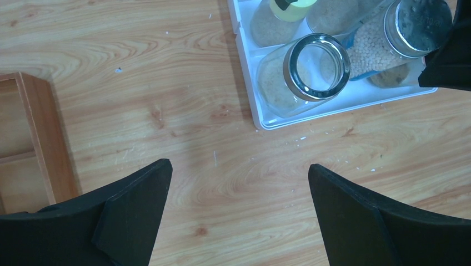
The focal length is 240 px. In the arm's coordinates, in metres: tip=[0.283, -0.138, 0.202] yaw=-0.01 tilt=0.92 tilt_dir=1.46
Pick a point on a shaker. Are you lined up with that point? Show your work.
Shaker: at (280, 14)
Where the gripper would land if it went straight down: (221, 154)
Error right in the image: about 0.054 m
Error up in the image: about 0.156 m
Image right, in the arm's axes = (cos(yaw), sin(yaw)) = (cos(-0.01), sin(-0.01)) = (1.000, -0.010)
Image up, in the arm's axes = (-sin(yaw), cos(yaw)) = (0.010, 1.000)
Move = error right * image right + error up * image up = 0.054 * (1.000, -0.010) + 0.156 * (0.010, 1.000) = (0.056, 0.155) m
New position = tip + move = (0.283, -0.138) + (0.056, 0.155) = (0.339, 0.017) m
Distance to move = sqrt(0.056^2 + 0.155^2) = 0.165 m
Lined up (within 0.02 m)? 0.165 >= 0.02, so no
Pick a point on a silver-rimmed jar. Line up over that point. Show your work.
Silver-rimmed jar: at (295, 90)
Where the gripper would land if it went straight down: (221, 154)
Error right in the image: about 0.067 m
Error up in the image: about 0.071 m
Image right, in the arm's axes = (cos(yaw), sin(yaw)) = (cos(-0.01), sin(-0.01)) = (1.000, -0.010)
Image up, in the arm's axes = (-sin(yaw), cos(yaw)) = (0.010, 1.000)
Move = error right * image right + error up * image up = 0.067 * (1.000, -0.010) + 0.071 * (0.010, 1.000) = (0.068, 0.070) m
New position = tip + move = (0.283, -0.138) + (0.068, 0.070) = (0.351, -0.068) m
Distance to move = sqrt(0.068^2 + 0.070^2) = 0.098 m
Lined up before the move (within 0.02 m)? 0.098 >= 0.02, so no
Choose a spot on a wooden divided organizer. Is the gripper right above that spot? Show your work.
Wooden divided organizer: at (23, 181)
Where the gripper would land if it went straight down: (221, 154)
Error right in the image: about -0.251 m
Error up in the image: about -0.039 m
Image right, in the arm's axes = (cos(yaw), sin(yaw)) = (cos(-0.01), sin(-0.01)) = (1.000, -0.010)
Image up, in the arm's axes = (-sin(yaw), cos(yaw)) = (0.010, 1.000)
Move = error right * image right + error up * image up = -0.251 * (1.000, -0.010) + (-0.039) * (0.010, 1.000) = (-0.251, -0.036) m
New position = tip + move = (0.283, -0.138) + (-0.251, -0.036) = (0.032, -0.174) m
Distance to move = sqrt((-0.251)^2 + (-0.036)^2) = 0.254 m
Lined up (within 0.02 m)? 0.254 >= 0.02, so no
